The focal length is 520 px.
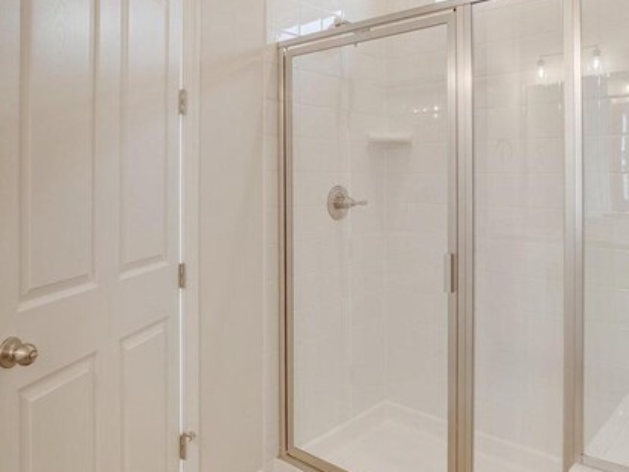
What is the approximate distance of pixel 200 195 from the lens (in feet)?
6.46

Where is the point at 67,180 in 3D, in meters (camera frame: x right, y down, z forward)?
(-0.65, -0.15, 1.33)

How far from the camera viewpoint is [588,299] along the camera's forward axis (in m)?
1.71

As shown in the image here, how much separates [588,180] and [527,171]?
0.63m

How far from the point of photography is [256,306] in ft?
7.34

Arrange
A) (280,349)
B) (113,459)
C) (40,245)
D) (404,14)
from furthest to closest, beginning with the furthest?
(280,349) → (404,14) → (113,459) → (40,245)

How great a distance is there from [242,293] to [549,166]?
1421 millimetres

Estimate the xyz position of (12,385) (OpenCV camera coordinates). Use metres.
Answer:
(-0.69, 0.34, 1.17)

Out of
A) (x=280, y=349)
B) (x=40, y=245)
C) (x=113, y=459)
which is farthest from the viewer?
(x=280, y=349)

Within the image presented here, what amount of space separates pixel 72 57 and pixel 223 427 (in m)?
1.49

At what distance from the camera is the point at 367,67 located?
96.0 inches

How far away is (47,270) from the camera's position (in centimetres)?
127

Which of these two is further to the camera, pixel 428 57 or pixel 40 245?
pixel 428 57

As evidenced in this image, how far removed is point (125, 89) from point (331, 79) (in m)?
1.10

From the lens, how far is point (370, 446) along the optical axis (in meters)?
2.45

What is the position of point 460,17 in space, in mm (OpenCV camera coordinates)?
(501, -754, 1788)

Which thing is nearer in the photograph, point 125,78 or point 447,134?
point 125,78

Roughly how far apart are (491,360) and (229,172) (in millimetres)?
1492

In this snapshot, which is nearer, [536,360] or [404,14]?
[404,14]

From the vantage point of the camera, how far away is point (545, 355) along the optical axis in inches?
93.2

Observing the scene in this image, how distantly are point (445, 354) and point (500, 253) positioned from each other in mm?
564

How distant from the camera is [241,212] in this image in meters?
2.15

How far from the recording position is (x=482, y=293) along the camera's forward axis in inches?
97.7
